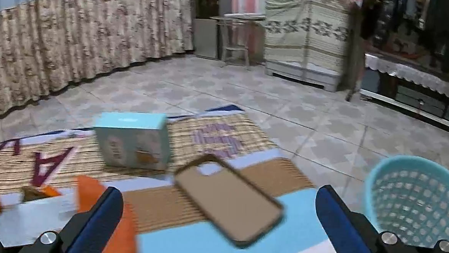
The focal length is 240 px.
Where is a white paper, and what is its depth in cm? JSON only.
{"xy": [31, 214], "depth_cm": 19.1}
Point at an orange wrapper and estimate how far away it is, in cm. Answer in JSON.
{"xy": [121, 247], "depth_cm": 20.3}
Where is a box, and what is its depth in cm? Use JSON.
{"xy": [132, 143], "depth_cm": 31.3}
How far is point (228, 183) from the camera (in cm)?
30.1
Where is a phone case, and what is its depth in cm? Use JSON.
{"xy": [228, 199], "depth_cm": 27.6}
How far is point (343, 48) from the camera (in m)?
1.715
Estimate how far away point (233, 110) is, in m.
0.504
